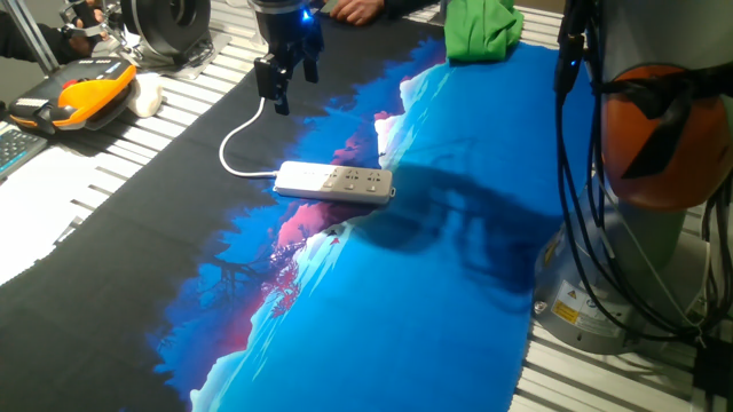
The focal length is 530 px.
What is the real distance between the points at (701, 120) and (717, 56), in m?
0.054
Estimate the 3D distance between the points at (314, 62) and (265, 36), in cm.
12.0
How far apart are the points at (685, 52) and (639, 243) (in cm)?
27.3
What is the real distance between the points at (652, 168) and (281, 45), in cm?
49.2
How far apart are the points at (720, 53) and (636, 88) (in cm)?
6.7
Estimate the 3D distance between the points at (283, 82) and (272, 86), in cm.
2.9
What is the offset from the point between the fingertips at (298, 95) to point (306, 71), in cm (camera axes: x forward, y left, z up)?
1.5, -1.1, 4.2
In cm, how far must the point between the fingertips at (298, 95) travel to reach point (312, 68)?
5.0
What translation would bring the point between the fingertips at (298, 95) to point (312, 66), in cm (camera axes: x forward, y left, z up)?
0.2, -2.2, 4.6
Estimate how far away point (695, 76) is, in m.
0.449
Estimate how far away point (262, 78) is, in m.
0.737
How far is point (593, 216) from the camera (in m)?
0.675
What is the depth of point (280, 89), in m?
0.765
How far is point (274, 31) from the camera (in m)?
0.713
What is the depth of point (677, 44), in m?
0.448
